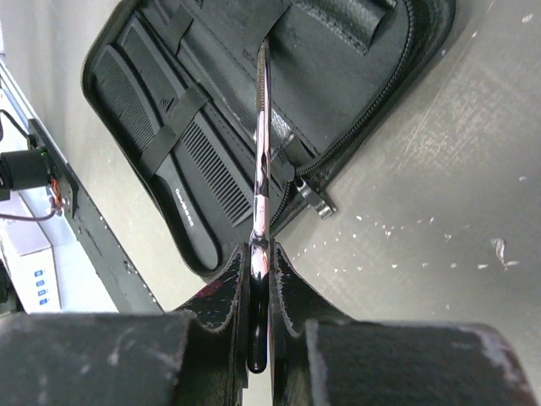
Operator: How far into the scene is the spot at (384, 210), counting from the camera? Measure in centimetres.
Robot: 16.9 centimetres, roughly.
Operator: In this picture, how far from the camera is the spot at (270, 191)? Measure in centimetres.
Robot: Around 20.4 centimetres.
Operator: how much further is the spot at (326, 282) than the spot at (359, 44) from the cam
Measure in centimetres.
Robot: My estimate is 6.1 centimetres.
